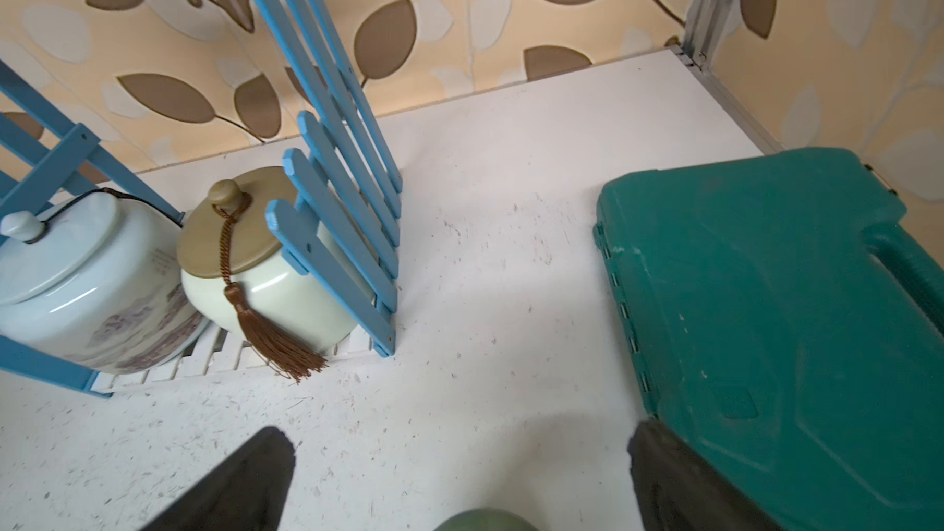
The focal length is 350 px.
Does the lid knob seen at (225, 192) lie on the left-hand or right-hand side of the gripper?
left
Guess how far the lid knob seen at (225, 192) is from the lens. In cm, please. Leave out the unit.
24
